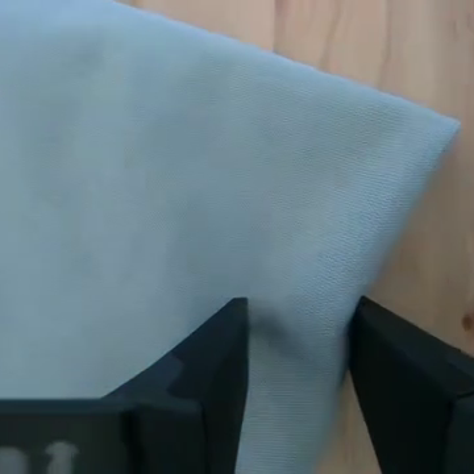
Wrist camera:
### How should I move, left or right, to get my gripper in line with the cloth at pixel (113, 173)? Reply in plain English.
To grasp the cloth at pixel (113, 173), the jaws have to slide left.

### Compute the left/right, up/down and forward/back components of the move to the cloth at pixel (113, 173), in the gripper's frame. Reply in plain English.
In the end effector's own frame, reaching the cloth at pixel (113, 173) takes a move of 0.049 metres to the left, 0.033 metres up and 0.020 metres forward.

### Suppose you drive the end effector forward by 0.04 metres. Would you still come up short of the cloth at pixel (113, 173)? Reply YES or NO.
NO

